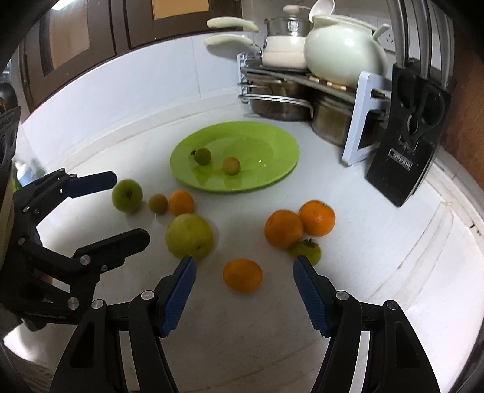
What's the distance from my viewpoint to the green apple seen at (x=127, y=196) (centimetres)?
22.2

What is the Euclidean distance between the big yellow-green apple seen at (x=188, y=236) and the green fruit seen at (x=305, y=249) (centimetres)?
11.0

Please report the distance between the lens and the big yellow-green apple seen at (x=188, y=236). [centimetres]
16.4

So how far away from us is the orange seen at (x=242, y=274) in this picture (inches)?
6.1

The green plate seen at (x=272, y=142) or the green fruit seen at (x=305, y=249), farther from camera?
green plate

